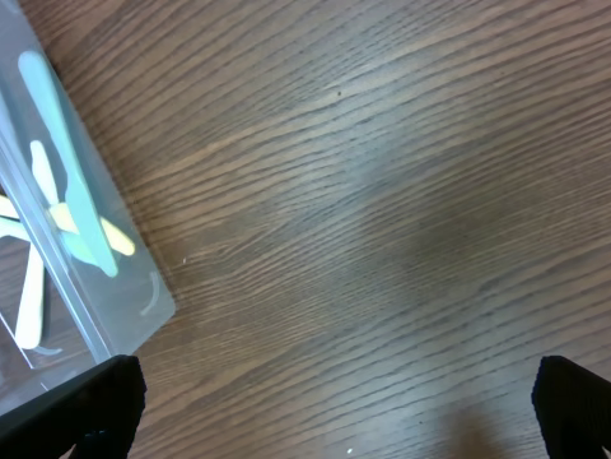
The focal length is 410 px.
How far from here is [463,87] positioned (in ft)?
0.848

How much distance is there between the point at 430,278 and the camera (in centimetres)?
28.7

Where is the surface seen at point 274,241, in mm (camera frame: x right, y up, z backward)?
(-22, -9, -308)

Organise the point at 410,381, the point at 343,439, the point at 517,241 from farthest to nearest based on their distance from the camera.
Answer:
the point at 343,439 → the point at 410,381 → the point at 517,241

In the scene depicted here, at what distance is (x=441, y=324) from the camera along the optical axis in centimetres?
29.1

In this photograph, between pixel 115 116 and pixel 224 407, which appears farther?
pixel 224 407

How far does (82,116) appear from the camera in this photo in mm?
323

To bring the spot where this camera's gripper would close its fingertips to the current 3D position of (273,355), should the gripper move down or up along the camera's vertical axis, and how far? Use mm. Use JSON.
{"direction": "down", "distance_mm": 64}

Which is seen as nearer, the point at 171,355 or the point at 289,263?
the point at 289,263

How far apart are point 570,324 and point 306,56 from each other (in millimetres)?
257

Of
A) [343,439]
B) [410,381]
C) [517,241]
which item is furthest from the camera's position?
[343,439]

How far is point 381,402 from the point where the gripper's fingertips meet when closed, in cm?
24.5

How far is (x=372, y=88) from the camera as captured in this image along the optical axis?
27.2cm

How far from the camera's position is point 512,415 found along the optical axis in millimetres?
292

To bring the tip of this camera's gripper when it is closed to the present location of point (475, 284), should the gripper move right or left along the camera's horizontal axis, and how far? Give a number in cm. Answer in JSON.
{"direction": "right", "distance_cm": 11.3}

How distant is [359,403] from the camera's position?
31.7cm

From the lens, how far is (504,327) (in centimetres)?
28.1

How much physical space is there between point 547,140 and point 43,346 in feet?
1.409

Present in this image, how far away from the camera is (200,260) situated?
1.063 ft

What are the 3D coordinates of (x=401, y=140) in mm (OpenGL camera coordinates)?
(65, 59, -274)

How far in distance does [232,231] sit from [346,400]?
0.158 meters

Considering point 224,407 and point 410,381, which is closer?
point 410,381

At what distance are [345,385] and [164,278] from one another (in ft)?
0.539

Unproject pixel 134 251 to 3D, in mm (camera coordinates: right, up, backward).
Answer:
(-128, -17, -318)

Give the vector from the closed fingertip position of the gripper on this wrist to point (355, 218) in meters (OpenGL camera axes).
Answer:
(0.030, 0.042, -0.196)

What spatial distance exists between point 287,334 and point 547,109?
0.240 m

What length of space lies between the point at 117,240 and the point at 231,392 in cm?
14.9
